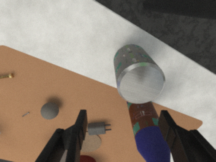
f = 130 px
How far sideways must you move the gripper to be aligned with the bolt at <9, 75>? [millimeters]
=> left: 240
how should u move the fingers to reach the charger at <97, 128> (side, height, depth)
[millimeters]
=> left: 48 / down: 175 / forward: 137
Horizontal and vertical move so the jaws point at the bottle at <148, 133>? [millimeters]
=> right: 50 / down: 72
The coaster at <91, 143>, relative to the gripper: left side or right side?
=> left
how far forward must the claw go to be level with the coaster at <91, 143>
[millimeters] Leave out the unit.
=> 155
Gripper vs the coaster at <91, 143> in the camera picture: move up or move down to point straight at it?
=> down
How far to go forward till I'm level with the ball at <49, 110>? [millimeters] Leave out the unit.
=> 120
